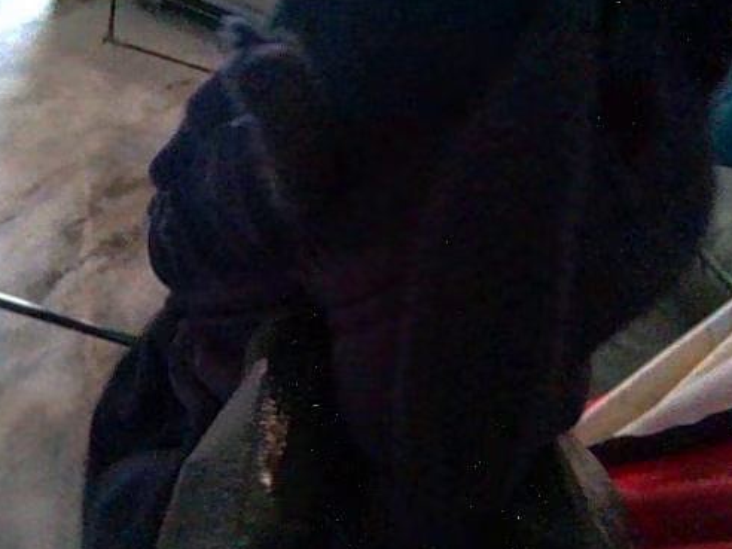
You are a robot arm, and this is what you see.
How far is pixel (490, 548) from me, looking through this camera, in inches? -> I'd say 2.4 in.
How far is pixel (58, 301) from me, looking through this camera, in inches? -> I'd say 31.2 in.
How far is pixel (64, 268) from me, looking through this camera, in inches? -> I'd say 32.5 in.
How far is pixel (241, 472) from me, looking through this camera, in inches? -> I'd say 2.3 in.
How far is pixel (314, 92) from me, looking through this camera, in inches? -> I'd say 2.6 in.
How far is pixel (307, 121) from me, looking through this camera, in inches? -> I'd say 2.6 in.
